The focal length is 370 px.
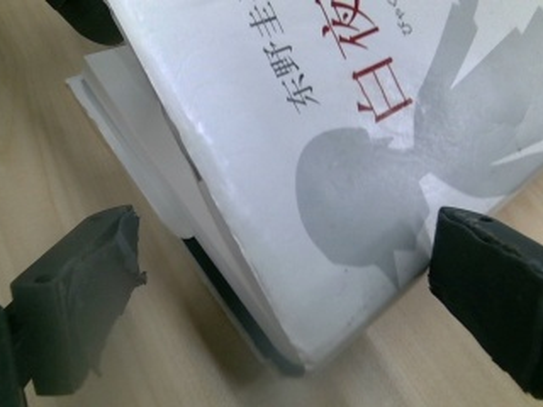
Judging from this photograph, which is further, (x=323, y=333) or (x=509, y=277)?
(x=323, y=333)

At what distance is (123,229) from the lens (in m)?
0.082

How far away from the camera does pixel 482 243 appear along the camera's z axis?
0.077 m

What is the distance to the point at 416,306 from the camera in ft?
0.449

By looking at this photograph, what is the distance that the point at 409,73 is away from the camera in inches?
4.54

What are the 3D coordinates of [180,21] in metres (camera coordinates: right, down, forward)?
(-0.023, -0.046, 0.091)

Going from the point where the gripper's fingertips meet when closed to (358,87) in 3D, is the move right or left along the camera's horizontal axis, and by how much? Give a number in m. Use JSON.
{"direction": "right", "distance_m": 0.023}

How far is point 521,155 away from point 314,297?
90 mm

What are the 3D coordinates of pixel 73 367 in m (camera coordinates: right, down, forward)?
(-0.035, 0.029, 0.062)

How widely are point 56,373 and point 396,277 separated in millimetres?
81

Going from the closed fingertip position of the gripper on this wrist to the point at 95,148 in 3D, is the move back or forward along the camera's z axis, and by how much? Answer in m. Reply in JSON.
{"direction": "forward", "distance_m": 0.035}

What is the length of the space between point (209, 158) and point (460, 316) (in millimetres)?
69

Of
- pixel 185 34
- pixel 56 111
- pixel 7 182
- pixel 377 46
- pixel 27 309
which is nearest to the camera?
pixel 27 309

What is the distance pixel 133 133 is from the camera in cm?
15.4

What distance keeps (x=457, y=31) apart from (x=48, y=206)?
155 mm

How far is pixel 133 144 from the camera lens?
0.151 metres

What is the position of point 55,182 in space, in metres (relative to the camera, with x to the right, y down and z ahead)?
(-0.083, -0.008, 0.136)

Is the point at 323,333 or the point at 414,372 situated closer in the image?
the point at 323,333

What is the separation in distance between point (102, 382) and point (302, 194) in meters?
0.082

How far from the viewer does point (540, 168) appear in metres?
0.134

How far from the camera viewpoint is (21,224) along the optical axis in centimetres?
12.6

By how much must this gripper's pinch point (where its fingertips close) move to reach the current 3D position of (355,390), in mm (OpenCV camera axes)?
(24, 53, 6)

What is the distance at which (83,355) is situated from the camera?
0.216ft

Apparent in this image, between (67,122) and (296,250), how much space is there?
11.7 centimetres

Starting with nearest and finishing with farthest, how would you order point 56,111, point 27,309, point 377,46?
point 27,309 < point 377,46 < point 56,111

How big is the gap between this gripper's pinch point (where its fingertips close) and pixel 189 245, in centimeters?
4.0

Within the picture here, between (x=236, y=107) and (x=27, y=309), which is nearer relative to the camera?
(x=27, y=309)
